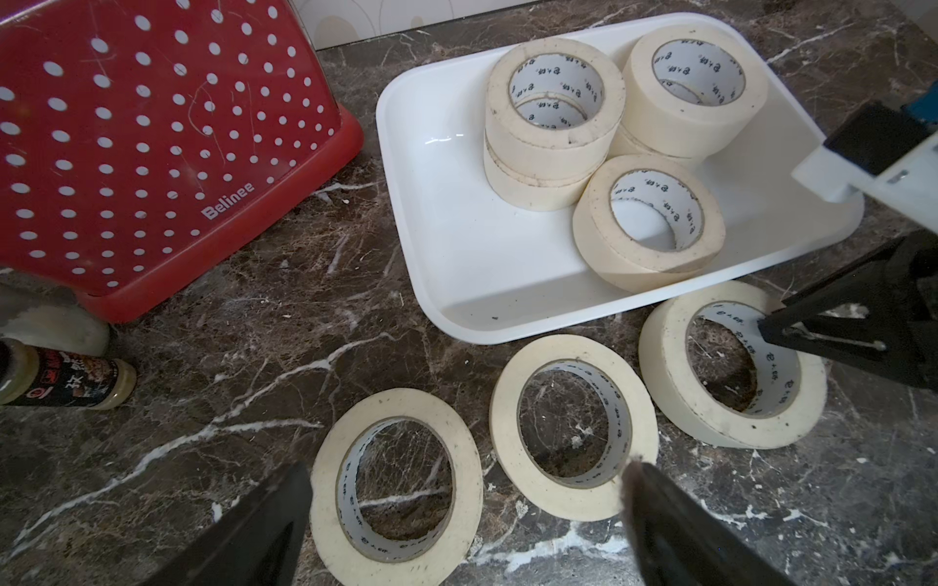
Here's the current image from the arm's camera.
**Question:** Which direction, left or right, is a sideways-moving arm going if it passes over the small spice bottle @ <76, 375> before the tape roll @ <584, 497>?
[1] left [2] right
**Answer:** [2] right

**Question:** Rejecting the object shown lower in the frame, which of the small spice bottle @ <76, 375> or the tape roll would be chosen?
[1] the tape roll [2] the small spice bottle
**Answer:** [2] the small spice bottle

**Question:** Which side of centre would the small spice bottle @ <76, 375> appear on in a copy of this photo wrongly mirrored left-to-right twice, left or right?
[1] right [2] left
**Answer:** [2] left

